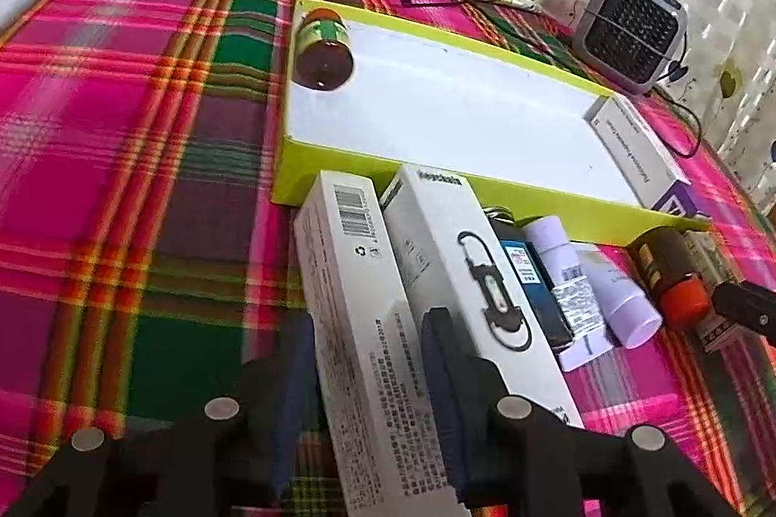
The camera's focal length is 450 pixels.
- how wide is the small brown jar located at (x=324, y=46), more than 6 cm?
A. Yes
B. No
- B
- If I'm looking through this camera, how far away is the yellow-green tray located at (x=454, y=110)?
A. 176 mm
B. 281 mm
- B
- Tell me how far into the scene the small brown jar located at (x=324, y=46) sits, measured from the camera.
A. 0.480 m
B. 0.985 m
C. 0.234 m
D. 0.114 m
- C
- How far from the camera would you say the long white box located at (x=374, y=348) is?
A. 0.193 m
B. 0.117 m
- B
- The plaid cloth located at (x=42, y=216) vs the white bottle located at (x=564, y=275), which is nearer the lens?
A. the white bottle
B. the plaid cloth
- B
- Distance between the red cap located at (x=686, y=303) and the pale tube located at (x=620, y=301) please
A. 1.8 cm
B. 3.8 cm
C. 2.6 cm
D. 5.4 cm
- D
